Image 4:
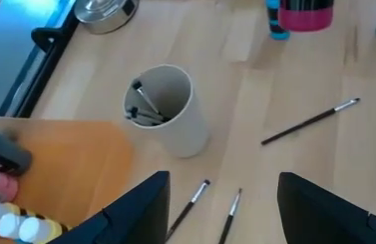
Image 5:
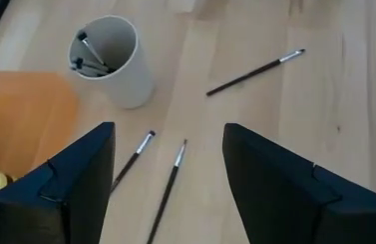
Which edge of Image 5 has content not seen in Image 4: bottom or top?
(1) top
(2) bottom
2

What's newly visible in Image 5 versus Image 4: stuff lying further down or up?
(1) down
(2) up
1

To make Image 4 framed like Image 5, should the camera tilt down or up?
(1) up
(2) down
2

